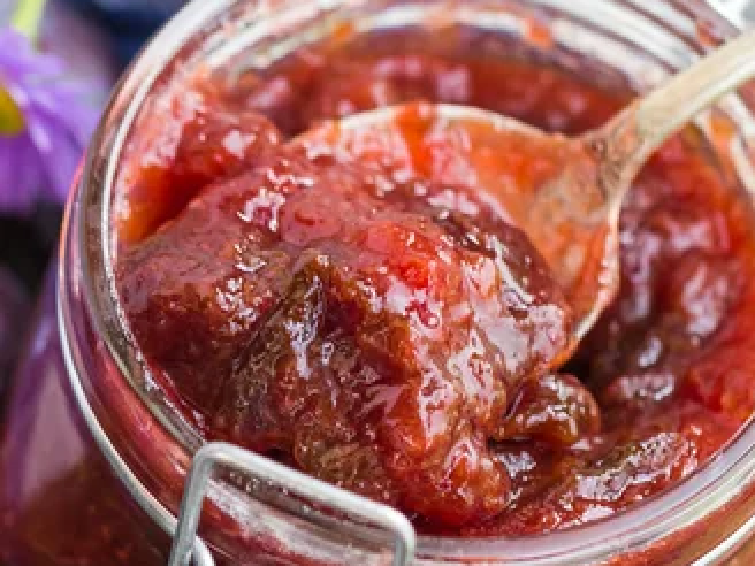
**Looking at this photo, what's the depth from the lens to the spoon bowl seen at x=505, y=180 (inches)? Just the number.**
15.9

